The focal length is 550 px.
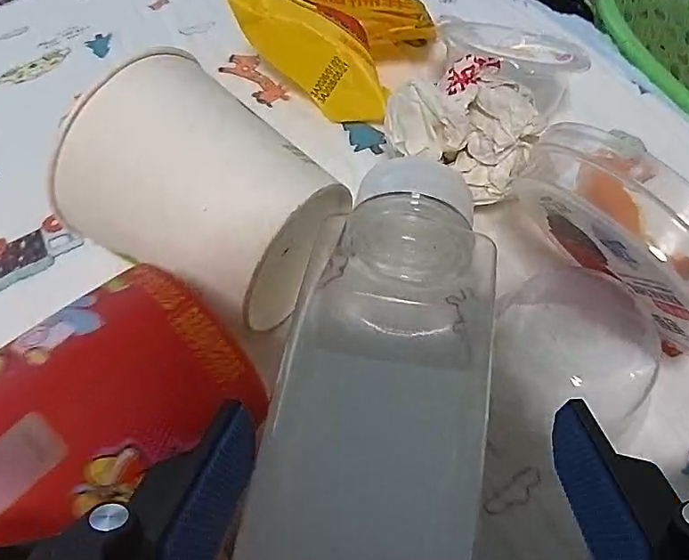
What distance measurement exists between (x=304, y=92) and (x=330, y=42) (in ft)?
0.09

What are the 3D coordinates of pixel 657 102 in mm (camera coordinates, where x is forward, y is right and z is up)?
(251, 167, 97)

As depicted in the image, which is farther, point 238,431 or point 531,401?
point 531,401

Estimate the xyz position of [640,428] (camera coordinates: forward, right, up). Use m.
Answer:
(0.160, 0.098, -0.051)

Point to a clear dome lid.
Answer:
[571,323]

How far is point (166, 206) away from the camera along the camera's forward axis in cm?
14.9

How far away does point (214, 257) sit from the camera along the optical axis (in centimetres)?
14.6

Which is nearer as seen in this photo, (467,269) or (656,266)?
(656,266)

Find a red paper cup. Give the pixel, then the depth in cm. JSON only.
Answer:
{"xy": [46, 439], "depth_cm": 9.3}

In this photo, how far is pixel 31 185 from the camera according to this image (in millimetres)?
219

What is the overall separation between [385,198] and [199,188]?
2.14 inches

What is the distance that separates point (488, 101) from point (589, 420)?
0.12 m

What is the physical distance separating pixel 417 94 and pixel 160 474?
143 millimetres

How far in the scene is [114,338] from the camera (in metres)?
0.11

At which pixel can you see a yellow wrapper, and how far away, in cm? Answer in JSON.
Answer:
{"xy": [331, 38], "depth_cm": 22.2}

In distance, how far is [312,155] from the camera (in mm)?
226

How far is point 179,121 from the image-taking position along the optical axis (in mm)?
155

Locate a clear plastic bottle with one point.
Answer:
(376, 448)

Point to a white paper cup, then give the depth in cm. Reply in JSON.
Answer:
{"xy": [189, 181], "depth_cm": 14.8}

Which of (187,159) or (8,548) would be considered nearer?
(8,548)

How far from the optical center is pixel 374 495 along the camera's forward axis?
0.11 m

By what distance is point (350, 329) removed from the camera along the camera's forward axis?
0.14 m
